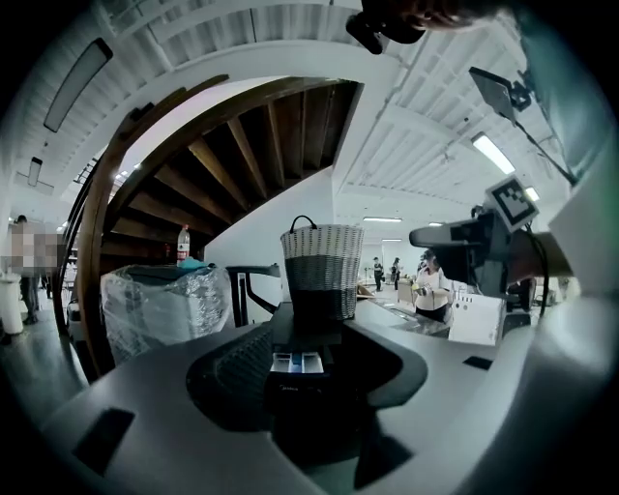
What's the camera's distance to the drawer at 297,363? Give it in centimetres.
37.1 cm
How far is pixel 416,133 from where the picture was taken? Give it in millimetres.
1309 mm
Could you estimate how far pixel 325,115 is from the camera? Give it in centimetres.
108.3 cm
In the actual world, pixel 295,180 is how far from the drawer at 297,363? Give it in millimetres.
2081 mm
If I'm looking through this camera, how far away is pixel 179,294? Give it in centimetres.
44.1 cm
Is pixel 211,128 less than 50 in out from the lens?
yes
